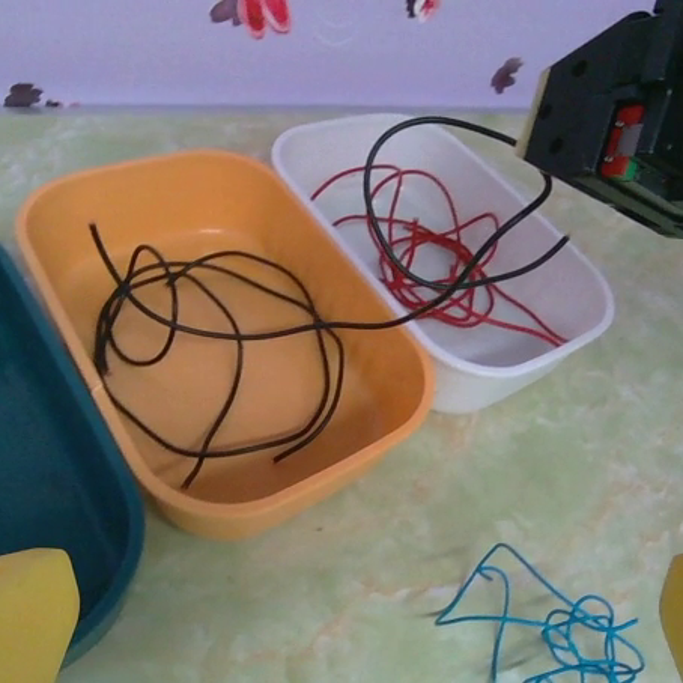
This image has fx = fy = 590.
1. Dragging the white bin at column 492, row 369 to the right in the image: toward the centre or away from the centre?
away from the centre
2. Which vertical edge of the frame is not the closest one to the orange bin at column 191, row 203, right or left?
right
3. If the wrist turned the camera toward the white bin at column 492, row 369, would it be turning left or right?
right
